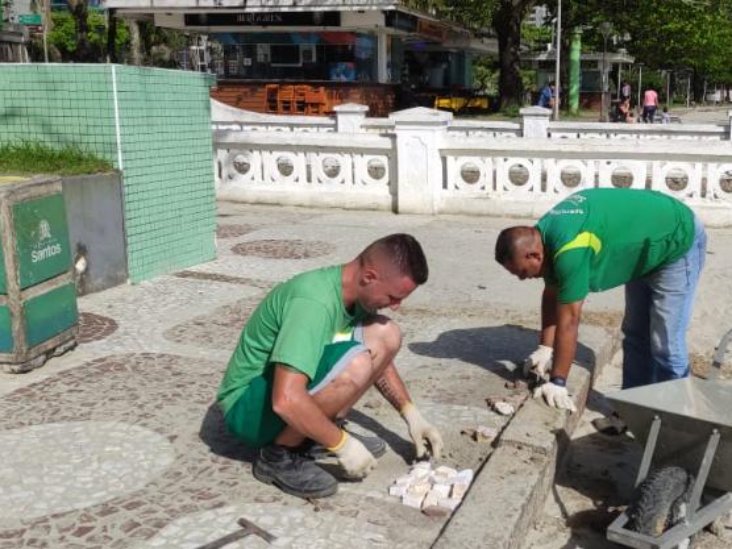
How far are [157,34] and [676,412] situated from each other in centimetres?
4432

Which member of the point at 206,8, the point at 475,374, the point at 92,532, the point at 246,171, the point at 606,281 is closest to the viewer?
the point at 92,532

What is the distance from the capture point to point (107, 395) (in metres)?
4.57

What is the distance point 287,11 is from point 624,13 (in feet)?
36.9

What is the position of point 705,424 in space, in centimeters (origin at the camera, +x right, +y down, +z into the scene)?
(124, 55, 307)

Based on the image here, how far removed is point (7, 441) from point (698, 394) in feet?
9.97

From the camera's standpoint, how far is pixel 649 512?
3043 mm

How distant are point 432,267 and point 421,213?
129 inches

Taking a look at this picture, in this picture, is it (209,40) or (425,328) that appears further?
(209,40)

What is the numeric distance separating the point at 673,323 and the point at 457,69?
34.7m

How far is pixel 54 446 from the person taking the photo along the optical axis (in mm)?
3905

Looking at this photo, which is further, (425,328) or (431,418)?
(425,328)

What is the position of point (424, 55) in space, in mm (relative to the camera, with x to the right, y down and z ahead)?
(2415, -8964, 35513)

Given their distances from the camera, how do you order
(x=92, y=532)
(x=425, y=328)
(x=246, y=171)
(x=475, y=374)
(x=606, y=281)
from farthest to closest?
1. (x=246, y=171)
2. (x=425, y=328)
3. (x=475, y=374)
4. (x=606, y=281)
5. (x=92, y=532)

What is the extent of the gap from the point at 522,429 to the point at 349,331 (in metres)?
1.03

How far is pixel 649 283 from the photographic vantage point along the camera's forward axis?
4.28 metres

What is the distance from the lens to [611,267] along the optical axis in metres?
3.99

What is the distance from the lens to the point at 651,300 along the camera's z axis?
170 inches

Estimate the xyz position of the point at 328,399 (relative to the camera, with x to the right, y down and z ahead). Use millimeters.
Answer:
(-135, 462, 3234)

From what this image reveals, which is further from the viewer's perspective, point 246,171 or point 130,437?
point 246,171

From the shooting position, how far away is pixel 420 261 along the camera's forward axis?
123 inches

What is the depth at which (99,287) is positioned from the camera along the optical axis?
6.76 meters

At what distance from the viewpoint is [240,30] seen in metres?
29.7
